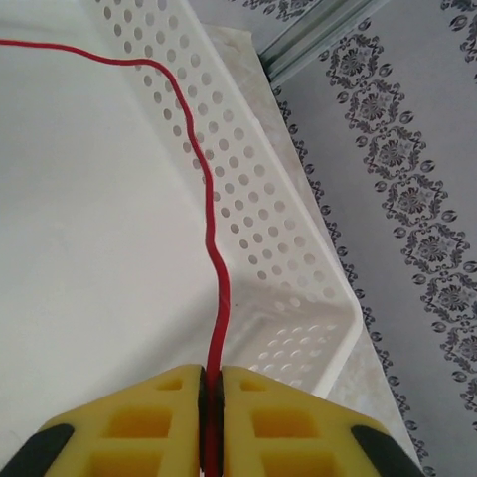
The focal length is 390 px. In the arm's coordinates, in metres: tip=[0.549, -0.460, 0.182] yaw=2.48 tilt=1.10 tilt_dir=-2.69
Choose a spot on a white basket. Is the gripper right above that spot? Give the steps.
White basket: at (58, 278)
Going straight down, the gripper lands at: (17, 409)
Error right in the image ≈ 0.006 m
Error up in the image ≈ 0.072 m
Image right, in the arm's axes = (cos(yaw), sin(yaw)) = (cos(2.48), sin(2.48)) = (-0.789, 0.614)
Image up, in the arm's axes = (-sin(yaw), cos(yaw)) = (-0.614, -0.789)
Move = error right × image right + error up × image up = 0.006 × (-0.789, 0.614) + 0.072 × (-0.614, -0.789) = (-0.049, -0.053) m
Target = tip + move = (0.549, -0.460) + (-0.049, -0.053) = (0.500, -0.513) m
Distance to move = √((-0.049)² + (-0.053)²) = 0.072 m
Lined up (within 0.02 m)? 0.072 ≥ 0.02, so no
